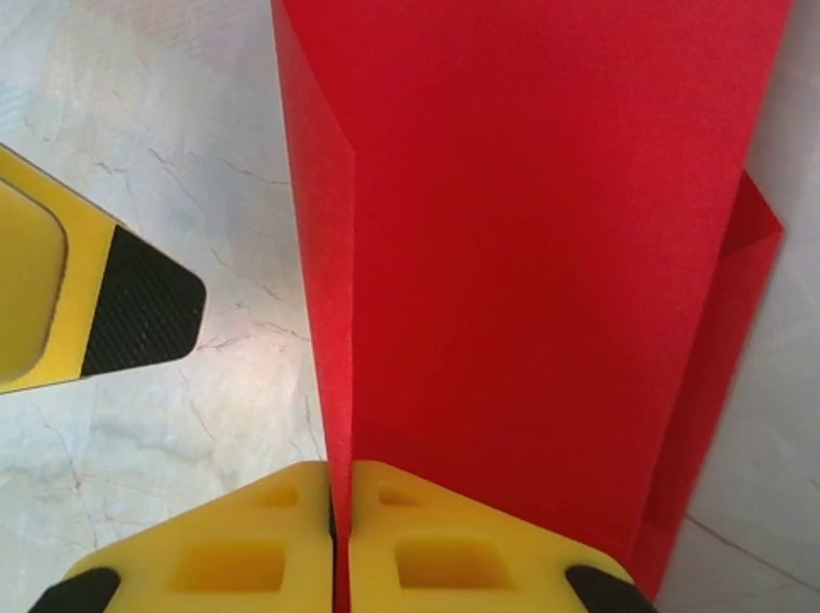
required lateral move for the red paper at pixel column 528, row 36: right
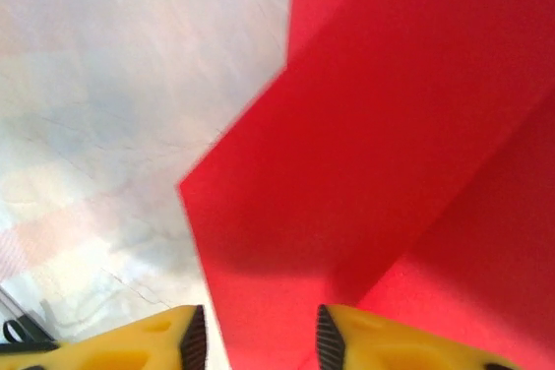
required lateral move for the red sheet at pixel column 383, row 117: right
